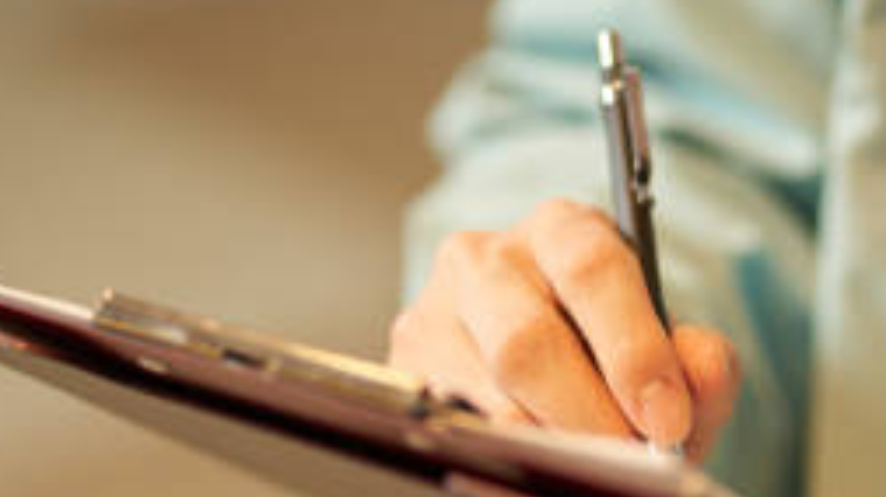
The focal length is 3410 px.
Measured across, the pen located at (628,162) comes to 12 mm.
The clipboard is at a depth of 893 mm.
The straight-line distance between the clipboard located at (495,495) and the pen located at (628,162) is 167 mm.
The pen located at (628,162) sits 1024 mm from the camera.
